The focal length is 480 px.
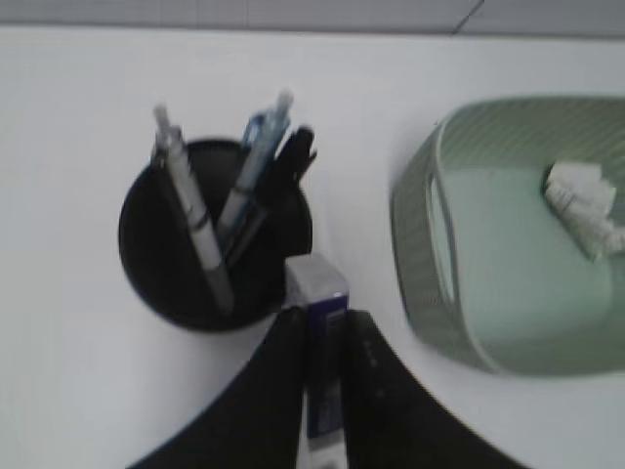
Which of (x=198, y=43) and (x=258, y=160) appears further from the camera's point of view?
(x=198, y=43)

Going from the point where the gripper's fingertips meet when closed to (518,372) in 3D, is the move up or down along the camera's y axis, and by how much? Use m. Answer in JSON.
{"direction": "down", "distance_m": 0.047}

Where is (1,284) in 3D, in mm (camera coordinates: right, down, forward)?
(-173, 38, 270)

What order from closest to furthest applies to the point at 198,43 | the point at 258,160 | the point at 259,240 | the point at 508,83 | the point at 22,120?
the point at 258,160 → the point at 259,240 → the point at 22,120 → the point at 198,43 → the point at 508,83

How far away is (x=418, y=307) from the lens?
0.296 m

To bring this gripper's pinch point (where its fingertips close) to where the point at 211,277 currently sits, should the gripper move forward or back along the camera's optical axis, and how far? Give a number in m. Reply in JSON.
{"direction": "forward", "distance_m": 0.097}

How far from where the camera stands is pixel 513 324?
1.110 ft

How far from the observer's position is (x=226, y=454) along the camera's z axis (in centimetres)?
6.3

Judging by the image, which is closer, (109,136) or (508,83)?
(109,136)

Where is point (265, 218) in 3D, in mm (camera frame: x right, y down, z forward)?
(-22, 1, 224)

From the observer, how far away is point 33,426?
25.8 cm

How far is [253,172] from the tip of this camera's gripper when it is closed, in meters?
0.107

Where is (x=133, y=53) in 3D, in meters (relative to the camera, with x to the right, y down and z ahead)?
(-0.118, -0.107, 0.317)

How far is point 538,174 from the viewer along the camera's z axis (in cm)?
37.1

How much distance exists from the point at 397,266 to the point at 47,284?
217 mm

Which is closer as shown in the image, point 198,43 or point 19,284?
point 19,284

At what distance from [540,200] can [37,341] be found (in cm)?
35.0

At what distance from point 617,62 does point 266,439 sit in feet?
1.578

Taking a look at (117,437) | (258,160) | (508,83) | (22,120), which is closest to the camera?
(258,160)

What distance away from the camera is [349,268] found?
0.323m

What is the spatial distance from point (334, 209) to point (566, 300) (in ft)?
0.608

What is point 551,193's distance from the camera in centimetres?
35.8

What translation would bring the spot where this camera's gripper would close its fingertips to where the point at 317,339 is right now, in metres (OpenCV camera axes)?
(-0.001, -0.003, -0.007)

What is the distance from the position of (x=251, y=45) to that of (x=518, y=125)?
18.9cm

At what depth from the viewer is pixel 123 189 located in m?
0.297

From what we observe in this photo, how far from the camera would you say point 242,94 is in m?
0.331

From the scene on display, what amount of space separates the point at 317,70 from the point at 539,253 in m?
0.212
